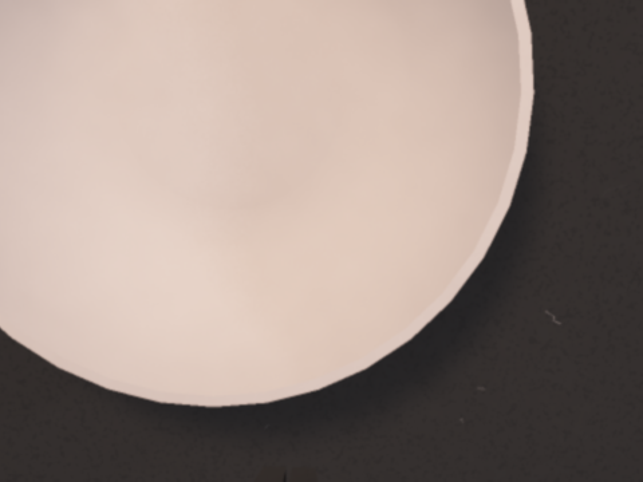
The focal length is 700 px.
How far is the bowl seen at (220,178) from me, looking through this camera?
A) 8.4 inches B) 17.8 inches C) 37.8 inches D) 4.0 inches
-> A
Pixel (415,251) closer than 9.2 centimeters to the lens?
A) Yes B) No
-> B
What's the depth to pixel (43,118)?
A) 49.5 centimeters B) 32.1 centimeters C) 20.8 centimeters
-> C
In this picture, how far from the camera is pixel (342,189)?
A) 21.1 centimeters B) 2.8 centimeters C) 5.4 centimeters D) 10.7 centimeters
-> A
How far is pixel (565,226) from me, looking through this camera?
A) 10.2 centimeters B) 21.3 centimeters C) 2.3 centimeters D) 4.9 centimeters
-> B
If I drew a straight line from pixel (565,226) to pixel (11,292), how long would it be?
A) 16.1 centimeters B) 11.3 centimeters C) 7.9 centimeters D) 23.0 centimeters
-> A
